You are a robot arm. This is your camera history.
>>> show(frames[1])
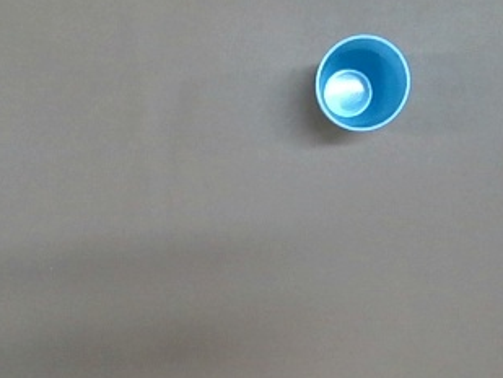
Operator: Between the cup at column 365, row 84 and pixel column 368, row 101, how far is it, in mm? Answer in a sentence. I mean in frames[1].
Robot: The cup at column 365, row 84 lies at a distance from pixel column 368, row 101 of about 18 millimetres.
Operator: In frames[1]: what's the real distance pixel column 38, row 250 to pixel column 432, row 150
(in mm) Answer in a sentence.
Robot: Measured in 3D, the distance from pixel column 38, row 250 to pixel column 432, row 150 is 425 millimetres.
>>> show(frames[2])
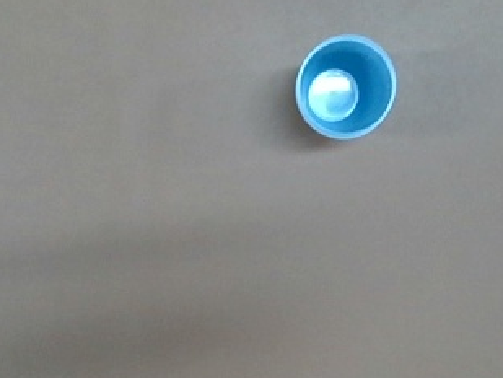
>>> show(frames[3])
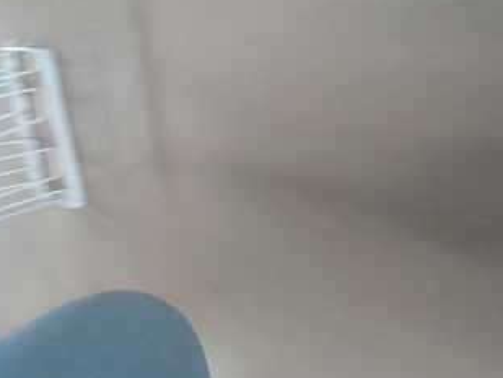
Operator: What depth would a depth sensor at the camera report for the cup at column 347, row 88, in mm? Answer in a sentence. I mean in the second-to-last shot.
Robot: From the lens, the cup at column 347, row 88 is about 600 millimetres away.
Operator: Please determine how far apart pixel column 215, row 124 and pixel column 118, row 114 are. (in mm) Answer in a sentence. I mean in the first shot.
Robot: The actual distance between pixel column 215, row 124 and pixel column 118, row 114 is close to 101 millimetres.
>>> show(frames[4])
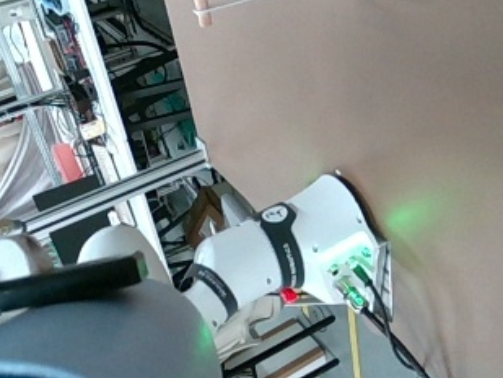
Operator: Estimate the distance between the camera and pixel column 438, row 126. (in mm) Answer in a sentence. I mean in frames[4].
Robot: The z-distance from the camera to pixel column 438, row 126 is 708 millimetres.
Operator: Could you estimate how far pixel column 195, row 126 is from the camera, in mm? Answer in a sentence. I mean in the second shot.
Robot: Along the camera's viewing axis, pixel column 195, row 126 is 620 millimetres out.
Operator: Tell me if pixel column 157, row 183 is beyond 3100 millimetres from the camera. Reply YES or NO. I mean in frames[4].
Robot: NO
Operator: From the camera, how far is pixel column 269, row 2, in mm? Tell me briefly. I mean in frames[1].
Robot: Pixel column 269, row 2 is at a depth of 641 millimetres.
